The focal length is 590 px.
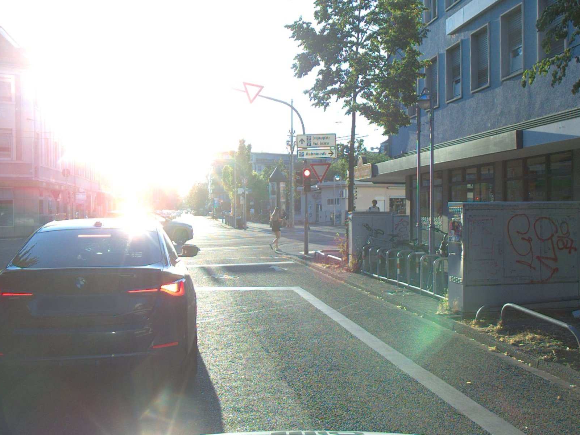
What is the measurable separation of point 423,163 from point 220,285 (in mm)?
8501

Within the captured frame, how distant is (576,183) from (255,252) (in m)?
12.9

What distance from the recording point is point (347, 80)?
51.4 feet

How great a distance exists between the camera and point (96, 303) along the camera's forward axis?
4.62 m

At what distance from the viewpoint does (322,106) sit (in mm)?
16170

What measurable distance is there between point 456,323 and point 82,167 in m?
55.5

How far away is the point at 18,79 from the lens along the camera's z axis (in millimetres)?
40015

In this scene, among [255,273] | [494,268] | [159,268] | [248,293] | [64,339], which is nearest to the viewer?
[64,339]

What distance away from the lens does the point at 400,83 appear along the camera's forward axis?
16045mm

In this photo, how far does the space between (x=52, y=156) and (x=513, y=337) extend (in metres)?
45.2

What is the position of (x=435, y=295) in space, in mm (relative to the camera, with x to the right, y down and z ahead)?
(2628, 1356, 10615)

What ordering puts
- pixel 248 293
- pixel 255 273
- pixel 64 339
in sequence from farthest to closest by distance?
pixel 255 273
pixel 248 293
pixel 64 339

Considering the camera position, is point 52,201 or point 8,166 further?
point 52,201

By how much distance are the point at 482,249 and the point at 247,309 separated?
12.4ft

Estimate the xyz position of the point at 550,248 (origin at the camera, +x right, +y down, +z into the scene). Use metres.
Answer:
(4.02, 0.46, 9.06)

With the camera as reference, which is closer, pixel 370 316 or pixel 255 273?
pixel 370 316

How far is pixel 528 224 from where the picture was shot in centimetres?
902

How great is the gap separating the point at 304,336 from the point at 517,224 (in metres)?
3.86

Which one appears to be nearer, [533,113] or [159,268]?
[159,268]

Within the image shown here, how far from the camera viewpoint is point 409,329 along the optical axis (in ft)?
26.2

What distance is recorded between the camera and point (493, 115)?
17.4 metres

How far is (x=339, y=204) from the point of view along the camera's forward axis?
56.9m

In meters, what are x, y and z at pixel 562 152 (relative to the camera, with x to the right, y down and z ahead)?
(6.67, -1.53, 14.38)
